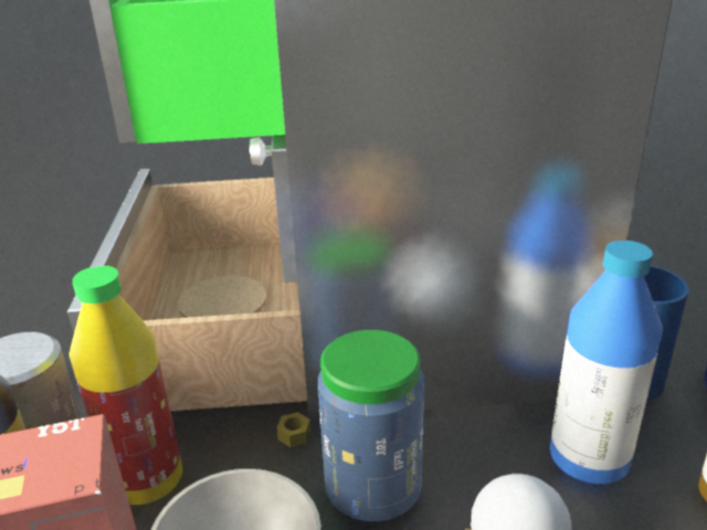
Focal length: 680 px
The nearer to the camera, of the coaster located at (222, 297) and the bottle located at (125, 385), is the bottle.
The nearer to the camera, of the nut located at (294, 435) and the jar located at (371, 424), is the jar.
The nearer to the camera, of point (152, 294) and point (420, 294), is point (420, 294).
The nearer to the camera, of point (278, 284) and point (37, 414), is point (37, 414).
